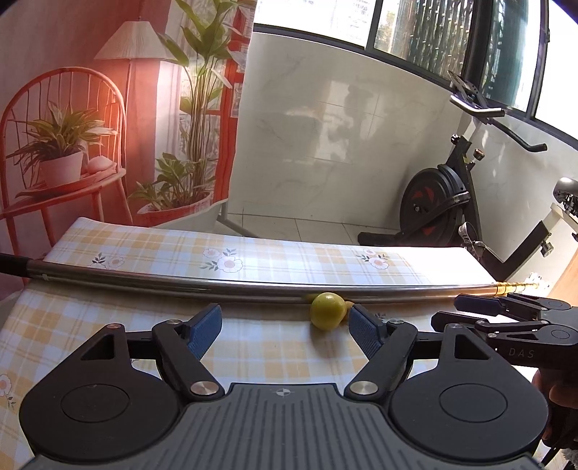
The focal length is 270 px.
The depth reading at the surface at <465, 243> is 31 in.
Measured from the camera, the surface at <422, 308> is 15 in away.
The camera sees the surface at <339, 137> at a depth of 52 in.
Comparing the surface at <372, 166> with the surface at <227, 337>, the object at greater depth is the surface at <372, 166>.
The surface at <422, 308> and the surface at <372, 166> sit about 48 in from each other.
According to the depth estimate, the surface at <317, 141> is 52 in from the camera.
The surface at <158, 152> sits 32 in from the camera.
